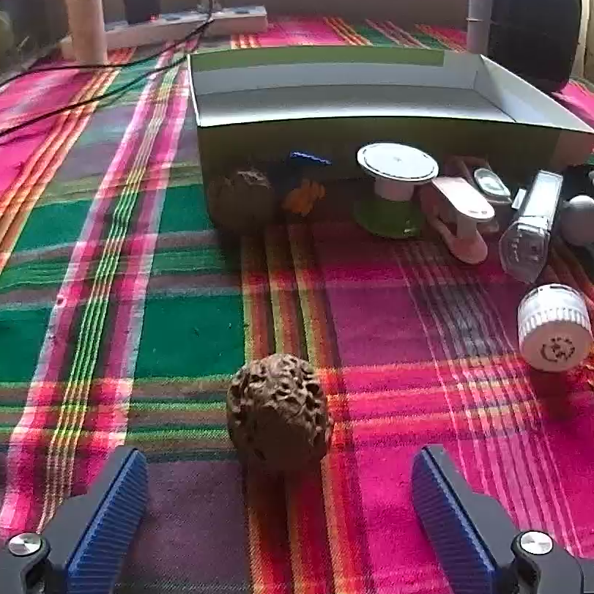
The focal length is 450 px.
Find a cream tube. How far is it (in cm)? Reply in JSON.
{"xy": [85, 2], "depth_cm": 32.2}
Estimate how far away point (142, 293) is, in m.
0.167
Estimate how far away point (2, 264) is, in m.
0.183
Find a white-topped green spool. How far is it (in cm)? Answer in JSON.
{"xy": [391, 185], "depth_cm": 17.3}
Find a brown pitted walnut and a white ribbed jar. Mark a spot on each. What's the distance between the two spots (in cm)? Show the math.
Brown pitted walnut: pixel (279, 417), depth ≈ 10.5 cm
White ribbed jar: pixel (557, 326), depth ≈ 12.7 cm
Gap in the image plane ≈ 9.3 cm
Depth gap = 12.7 − 10.5 = 2.2 cm
Distance = √(gap in the image plane² + depth gap²) = √(9.3² + 2.2²) = 9.6 cm
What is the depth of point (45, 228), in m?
0.198
